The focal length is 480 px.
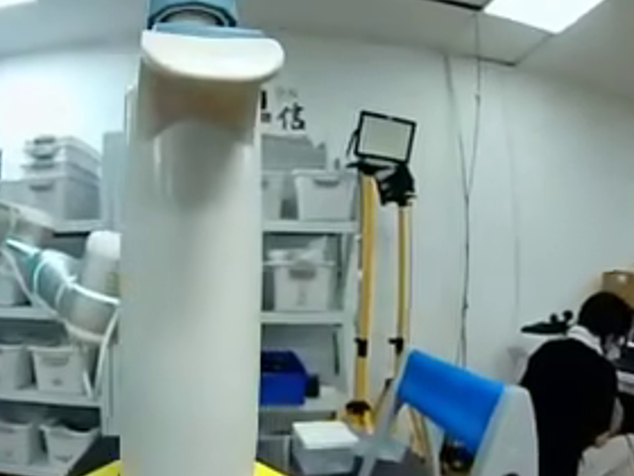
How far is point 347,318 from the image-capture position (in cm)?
223.1

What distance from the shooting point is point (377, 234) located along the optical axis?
9.143ft

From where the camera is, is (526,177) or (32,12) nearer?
(32,12)

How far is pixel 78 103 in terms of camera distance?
2.573 metres

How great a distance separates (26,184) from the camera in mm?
1993

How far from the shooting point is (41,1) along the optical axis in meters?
2.094

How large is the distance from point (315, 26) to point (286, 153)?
33.11 inches

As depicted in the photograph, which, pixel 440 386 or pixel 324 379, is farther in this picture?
pixel 324 379

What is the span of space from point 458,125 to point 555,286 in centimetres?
127.2

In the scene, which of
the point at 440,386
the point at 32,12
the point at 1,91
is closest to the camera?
the point at 440,386

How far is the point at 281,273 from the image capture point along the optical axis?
2.159m

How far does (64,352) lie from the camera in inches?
75.79

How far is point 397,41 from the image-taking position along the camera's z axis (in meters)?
2.981

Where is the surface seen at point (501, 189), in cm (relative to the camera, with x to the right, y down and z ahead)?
(125.6, -34.4, 304.7)

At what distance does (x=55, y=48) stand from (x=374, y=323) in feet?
8.571

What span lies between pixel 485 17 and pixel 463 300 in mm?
1734

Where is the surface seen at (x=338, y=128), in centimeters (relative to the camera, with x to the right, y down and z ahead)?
(14.9, -66.1, 285.7)
